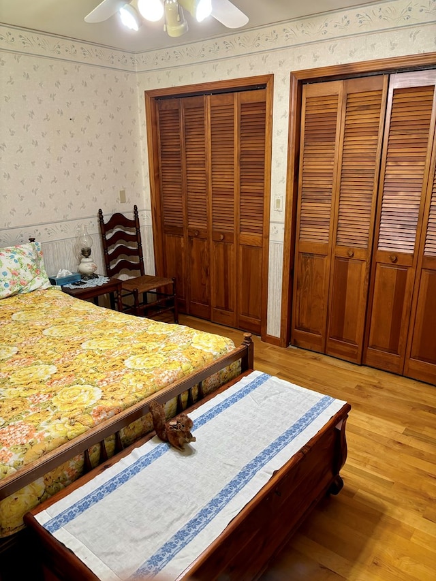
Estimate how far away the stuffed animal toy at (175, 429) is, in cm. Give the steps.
Edge pixels: (150, 404), (195, 441)
Actual span ≈ 22.5 cm
Apparent span = √((195 − 150)² + (441 − 404)²) = 58 px
Focal length ≈ 430 px
Distance = focal length × actual span ÷ apparent span = 430 × 22.5 ÷ 58 = 166.8 cm
